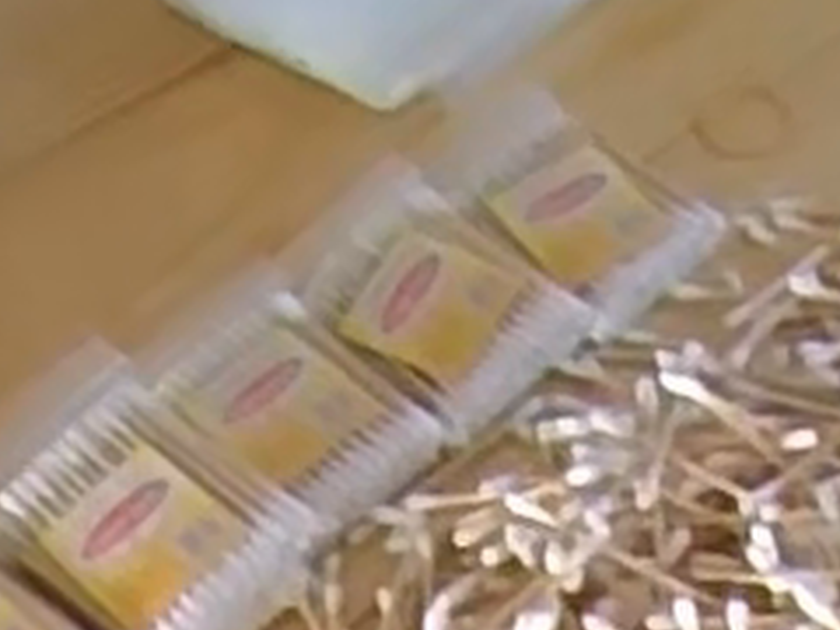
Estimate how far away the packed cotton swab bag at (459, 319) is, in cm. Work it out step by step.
Edge pixels: (324, 214), (530, 387)
Real span ≈ 7.9 cm
Span in the image = √((530 − 324)² + (387 − 214)²) = 269 px
Focal length ≈ 2190 px
Distance = focal length × real span ÷ span in the image = 2190 × 7.9 ÷ 269 = 64.3 cm
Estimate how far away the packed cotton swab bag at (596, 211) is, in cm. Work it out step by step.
Edge pixels: (476, 116), (672, 287)
Real span ≈ 7.9 cm
Span in the image = √((672 − 476)² + (287 − 116)²) = 260 px
Distance = focal length × real span ÷ span in the image = 2190 × 7.9 ÷ 260 = 66.5 cm
